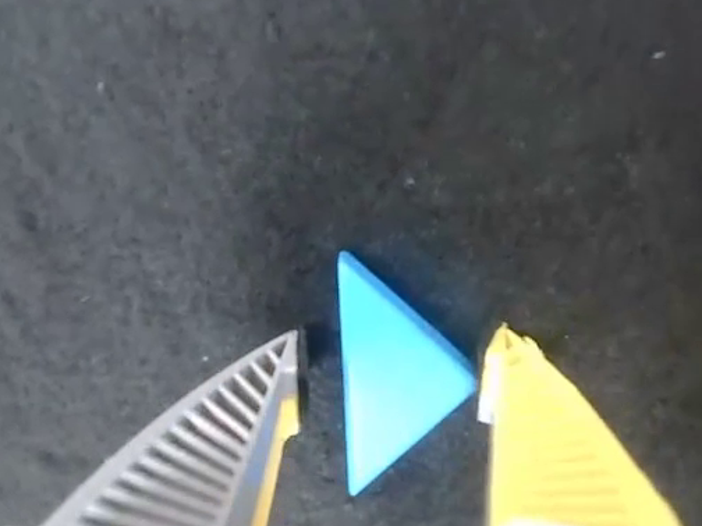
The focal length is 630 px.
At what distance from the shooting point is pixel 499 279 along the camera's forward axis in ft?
0.361

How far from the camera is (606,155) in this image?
0.333 feet

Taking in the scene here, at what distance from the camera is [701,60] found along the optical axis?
0.315ft

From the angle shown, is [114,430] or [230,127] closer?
[230,127]

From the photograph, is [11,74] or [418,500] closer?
[11,74]

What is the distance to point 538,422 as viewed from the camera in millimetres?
98

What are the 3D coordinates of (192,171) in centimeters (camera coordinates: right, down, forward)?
(-2.7, -1.5, 10.6)

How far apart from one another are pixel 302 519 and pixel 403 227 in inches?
2.60

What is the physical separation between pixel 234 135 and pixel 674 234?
0.074 meters

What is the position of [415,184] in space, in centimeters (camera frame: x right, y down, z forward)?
(1.1, -1.3, 10.5)

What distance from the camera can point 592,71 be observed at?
0.319ft

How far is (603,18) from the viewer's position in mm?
94

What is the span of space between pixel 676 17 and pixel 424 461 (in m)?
0.088

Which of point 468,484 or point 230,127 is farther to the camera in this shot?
point 468,484

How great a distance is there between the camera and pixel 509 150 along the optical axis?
102mm

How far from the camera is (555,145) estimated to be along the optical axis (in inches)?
3.99

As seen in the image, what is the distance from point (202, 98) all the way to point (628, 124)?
2.65 inches

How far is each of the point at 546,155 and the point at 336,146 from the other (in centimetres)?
3.4

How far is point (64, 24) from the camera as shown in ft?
0.323

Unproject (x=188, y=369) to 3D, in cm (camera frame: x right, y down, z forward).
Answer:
(-3.1, 2.0, 12.0)

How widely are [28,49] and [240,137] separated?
3.6cm
